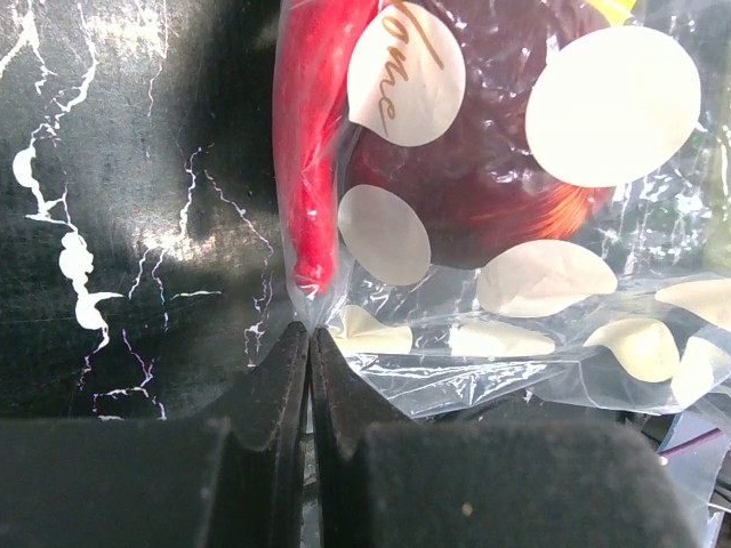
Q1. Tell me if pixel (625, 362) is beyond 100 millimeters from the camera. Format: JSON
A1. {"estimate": true}

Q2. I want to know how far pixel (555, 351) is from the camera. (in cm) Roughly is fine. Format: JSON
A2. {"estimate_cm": 16}

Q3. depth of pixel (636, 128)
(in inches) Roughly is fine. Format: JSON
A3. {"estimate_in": 5}

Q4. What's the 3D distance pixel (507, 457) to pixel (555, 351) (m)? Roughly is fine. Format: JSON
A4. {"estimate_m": 0.13}

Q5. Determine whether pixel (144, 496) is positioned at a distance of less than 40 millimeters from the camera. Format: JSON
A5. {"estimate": true}

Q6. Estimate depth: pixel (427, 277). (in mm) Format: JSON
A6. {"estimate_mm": 143}

